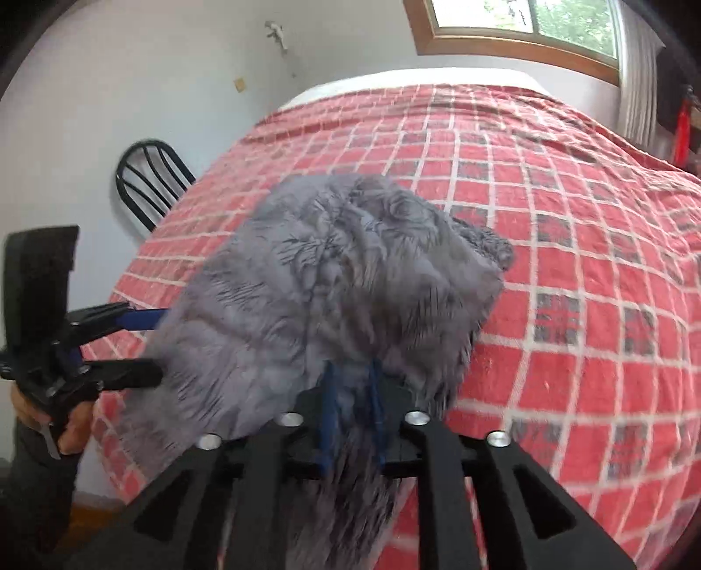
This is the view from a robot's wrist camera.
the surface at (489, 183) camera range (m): 0.27
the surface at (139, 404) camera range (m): 0.12
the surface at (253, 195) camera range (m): 0.43
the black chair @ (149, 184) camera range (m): 0.86
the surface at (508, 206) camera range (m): 0.24
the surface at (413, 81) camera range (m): 0.62
